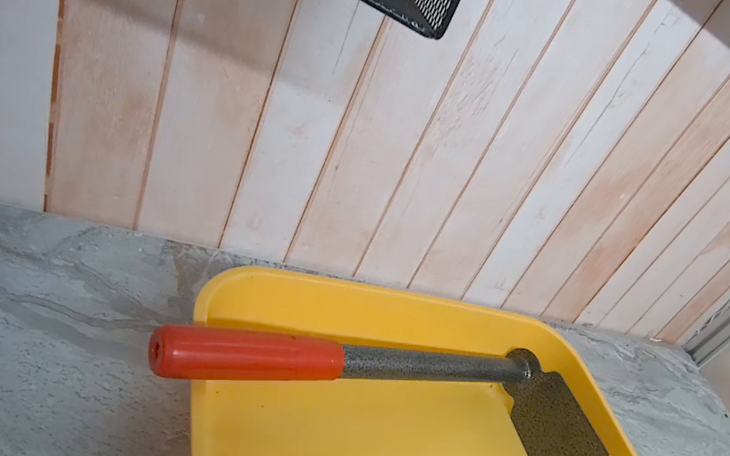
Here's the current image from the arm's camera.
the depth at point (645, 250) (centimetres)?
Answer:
64.2 centimetres
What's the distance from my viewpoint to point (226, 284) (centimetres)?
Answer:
34.3 centimetres
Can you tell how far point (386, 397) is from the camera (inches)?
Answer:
16.5 inches
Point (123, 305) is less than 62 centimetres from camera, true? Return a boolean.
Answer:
True
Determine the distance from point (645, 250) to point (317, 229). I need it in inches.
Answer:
16.7 inches
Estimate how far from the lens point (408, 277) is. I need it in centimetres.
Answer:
57.9 centimetres
